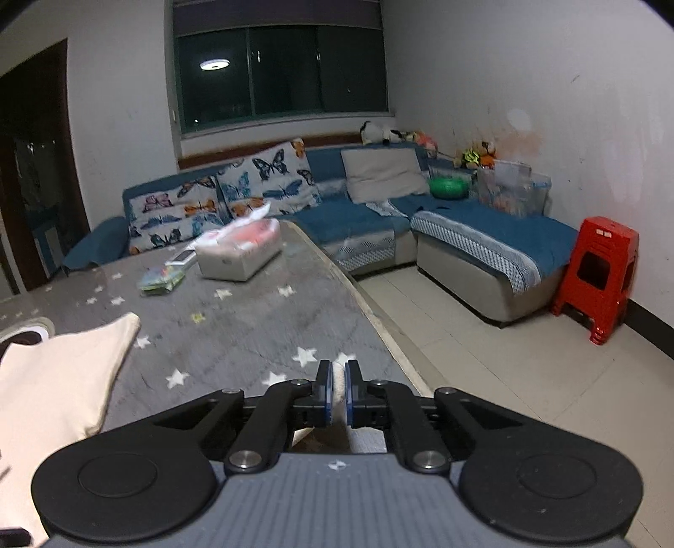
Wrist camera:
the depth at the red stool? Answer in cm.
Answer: 107.2 centimeters
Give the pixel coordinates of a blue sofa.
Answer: 464,228
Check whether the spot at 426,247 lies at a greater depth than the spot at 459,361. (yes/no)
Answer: yes
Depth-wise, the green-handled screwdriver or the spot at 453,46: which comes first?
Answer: No green-handled screwdriver in view, so I can't say.
